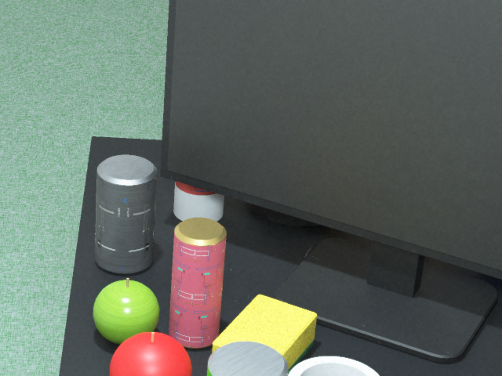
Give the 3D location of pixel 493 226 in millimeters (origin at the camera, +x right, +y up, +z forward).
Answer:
(254, -41, 1606)

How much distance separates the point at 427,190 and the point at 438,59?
150 millimetres

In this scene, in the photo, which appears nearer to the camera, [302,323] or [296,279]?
[302,323]

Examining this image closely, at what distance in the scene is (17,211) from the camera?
126.00 inches

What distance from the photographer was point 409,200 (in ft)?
5.374

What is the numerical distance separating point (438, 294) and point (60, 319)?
1291 mm

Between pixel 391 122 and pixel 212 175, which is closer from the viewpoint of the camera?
pixel 391 122

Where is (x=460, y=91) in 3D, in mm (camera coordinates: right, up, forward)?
(212, 98, 1557)

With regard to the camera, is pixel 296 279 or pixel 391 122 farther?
pixel 296 279

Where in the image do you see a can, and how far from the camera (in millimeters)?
(125, 214), 1674 millimeters

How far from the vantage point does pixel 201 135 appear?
1.722 meters

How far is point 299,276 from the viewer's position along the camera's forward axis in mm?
1724

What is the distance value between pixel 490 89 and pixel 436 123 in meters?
0.073

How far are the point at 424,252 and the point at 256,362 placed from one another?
1.069ft

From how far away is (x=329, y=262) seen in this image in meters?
1.755

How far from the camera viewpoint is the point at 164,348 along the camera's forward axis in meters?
1.475

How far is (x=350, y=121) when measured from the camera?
64.14 inches

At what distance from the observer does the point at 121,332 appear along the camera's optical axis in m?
1.568
